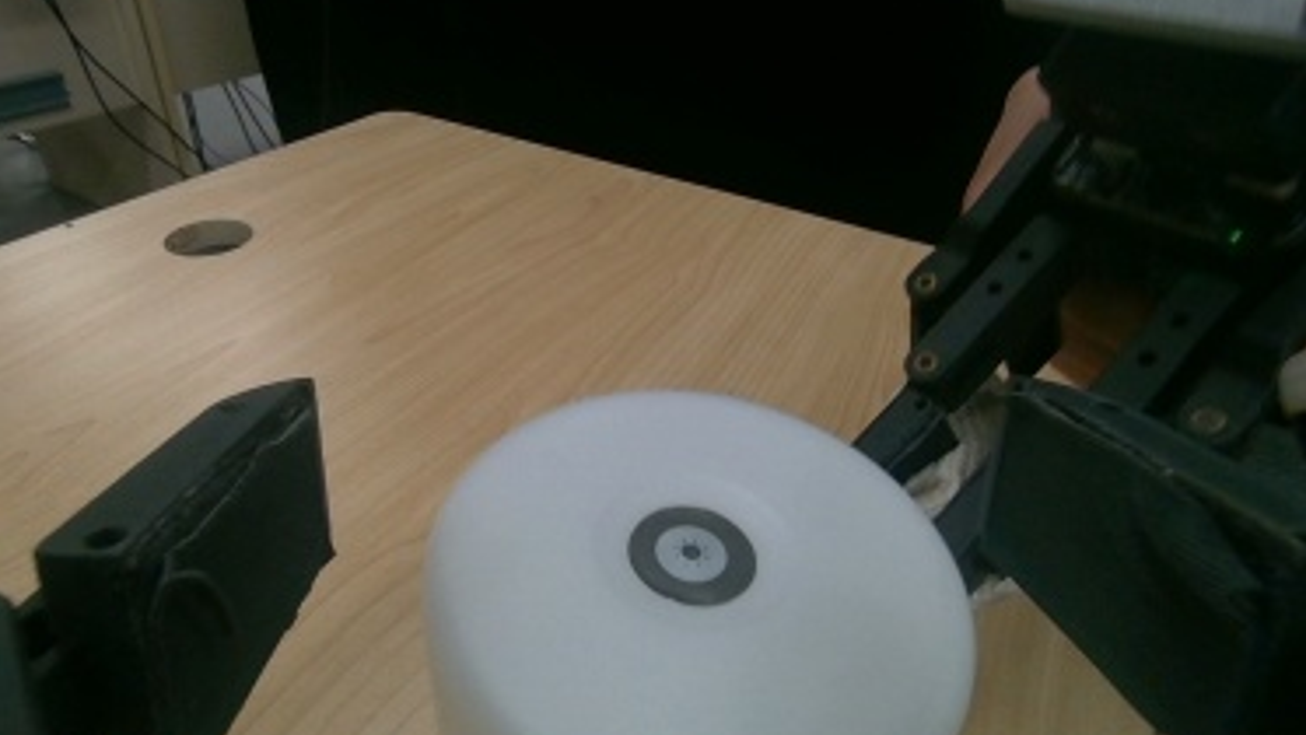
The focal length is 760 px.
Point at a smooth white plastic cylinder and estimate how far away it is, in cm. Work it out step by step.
Pixel: (702, 614)
Edges: (428, 589), (964, 589)
Size in the image = 964 - 428 = 536 px
True size ≈ 7.9 cm
Depth = focal length · true size / size in the image = 760 · 7.9 / 536 = 11.2 cm
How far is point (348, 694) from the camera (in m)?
0.22
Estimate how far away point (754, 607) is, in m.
0.11
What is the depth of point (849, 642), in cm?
10.4
